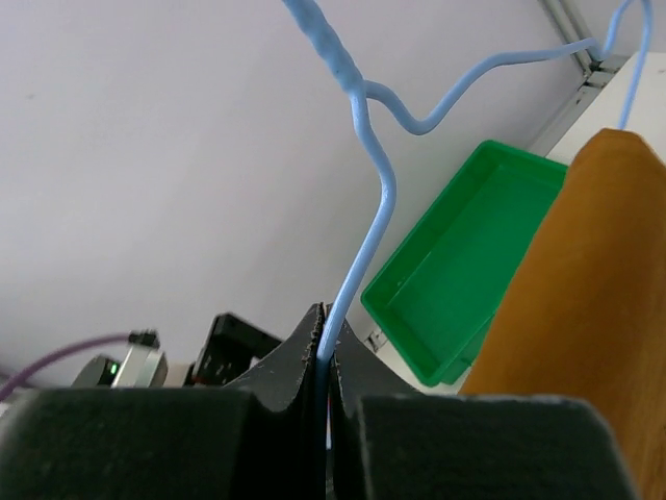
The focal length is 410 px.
(1) Work out whether the spot at (478, 435) or the spot at (209, 231) is the more distant one. Use a full sentence.
Solution: Comparing the spot at (209, 231) and the spot at (478, 435), the more distant object is the spot at (209, 231).
(2) Tell me the distance from the camera to the spot at (188, 221). Use a full sentence.
Solution: The camera sees the spot at (188, 221) at a depth of 0.632 m.
(3) The spot at (381, 263): more than 0.5 m from the lens or not? (Y/N)
Solution: Y
